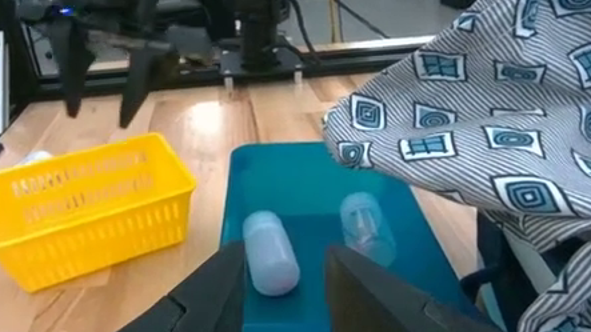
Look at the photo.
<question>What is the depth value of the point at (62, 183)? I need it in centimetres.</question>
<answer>around 36.4 cm</answer>
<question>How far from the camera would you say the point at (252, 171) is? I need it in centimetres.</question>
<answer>around 36.6 cm</answer>
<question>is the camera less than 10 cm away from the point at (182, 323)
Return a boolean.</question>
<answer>true</answer>
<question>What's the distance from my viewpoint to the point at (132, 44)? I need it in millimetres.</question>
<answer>around 378 mm</answer>
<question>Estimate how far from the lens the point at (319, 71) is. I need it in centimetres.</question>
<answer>around 69.6 cm</answer>
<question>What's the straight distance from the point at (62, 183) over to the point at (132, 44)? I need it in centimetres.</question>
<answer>around 13.9 cm</answer>
